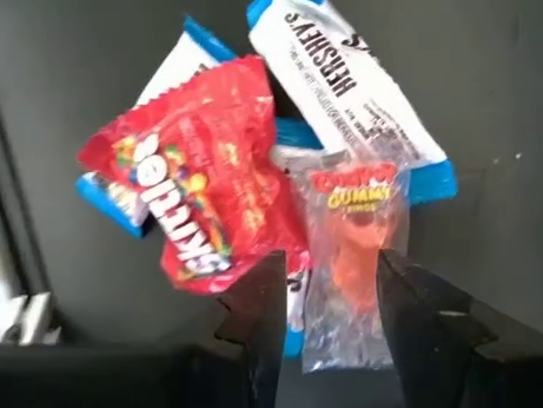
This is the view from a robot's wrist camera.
In camera coordinates, pixel column 206, row 123 has a depth of 0.127 meters.
Pixel column 313, row 284 appears at a camera distance of 0.131 meters.
From the lens, pixel column 18, row 30 is about 0.161 meters away.
Checking pixel column 489, row 331 against pixel column 54, row 14, the farther from the camera turns out to be pixel column 54, row 14.
The distance from the camera to pixel column 328, row 177 is 0.120 meters.
From the viewpoint of this photo, pixel column 37, row 41 is 0.160 meters away.
Taking depth into account, pixel column 489, row 331 and pixel column 313, row 284 are 0.074 meters apart.
